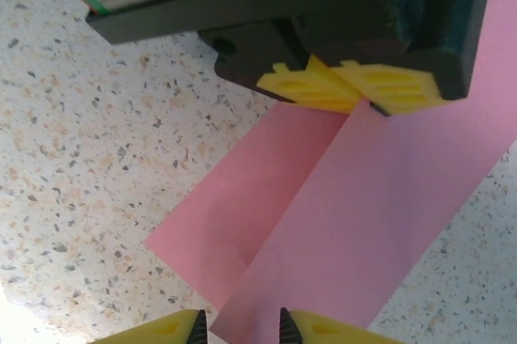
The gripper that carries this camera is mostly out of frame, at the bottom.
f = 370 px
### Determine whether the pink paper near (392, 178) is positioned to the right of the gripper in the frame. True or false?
true

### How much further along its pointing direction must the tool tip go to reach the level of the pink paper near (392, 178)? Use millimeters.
Looks like 70 millimeters.

